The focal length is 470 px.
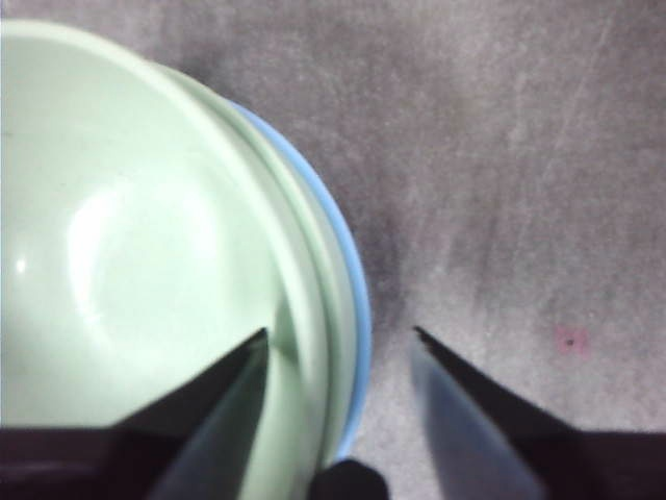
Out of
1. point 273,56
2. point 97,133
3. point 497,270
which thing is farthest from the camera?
point 273,56

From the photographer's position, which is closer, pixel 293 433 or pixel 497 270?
pixel 293 433

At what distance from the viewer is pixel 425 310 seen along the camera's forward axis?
0.539 ft

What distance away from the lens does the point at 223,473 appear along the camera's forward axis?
0.095m

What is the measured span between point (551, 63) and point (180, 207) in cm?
12.8

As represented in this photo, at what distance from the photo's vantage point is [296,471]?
101 mm

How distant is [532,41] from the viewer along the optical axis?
0.512 ft

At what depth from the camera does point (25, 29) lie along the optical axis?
0.101 m

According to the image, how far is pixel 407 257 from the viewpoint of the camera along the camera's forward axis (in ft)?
0.546

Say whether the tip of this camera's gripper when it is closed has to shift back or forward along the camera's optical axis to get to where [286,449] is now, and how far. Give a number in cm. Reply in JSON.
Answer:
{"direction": "back", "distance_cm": 1.9}

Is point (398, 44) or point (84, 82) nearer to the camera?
point (84, 82)

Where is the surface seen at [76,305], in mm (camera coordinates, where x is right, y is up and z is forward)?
(-89, -19, 158)

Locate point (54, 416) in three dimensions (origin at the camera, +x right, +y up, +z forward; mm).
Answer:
(-90, -53, 148)

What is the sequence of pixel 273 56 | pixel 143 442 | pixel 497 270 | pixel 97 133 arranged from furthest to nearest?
1. pixel 273 56
2. pixel 497 270
3. pixel 97 133
4. pixel 143 442

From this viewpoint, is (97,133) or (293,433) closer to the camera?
(293,433)

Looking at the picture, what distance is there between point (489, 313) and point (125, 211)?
0.124 meters

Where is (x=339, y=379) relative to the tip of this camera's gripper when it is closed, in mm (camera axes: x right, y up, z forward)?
(0, -2, -33)

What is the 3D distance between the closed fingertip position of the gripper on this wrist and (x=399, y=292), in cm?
4.1

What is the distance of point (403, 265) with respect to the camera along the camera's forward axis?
16.7 cm

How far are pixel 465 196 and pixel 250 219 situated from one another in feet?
0.244

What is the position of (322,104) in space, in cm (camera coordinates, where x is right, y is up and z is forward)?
(-0.7, 5.4, 17.5)

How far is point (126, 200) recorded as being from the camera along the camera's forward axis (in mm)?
148

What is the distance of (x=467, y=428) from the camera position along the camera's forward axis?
92mm

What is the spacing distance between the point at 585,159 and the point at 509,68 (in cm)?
3.9

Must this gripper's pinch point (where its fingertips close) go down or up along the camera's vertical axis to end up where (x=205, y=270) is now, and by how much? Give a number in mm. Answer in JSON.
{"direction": "up", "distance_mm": 19}

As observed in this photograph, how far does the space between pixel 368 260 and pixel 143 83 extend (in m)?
0.094
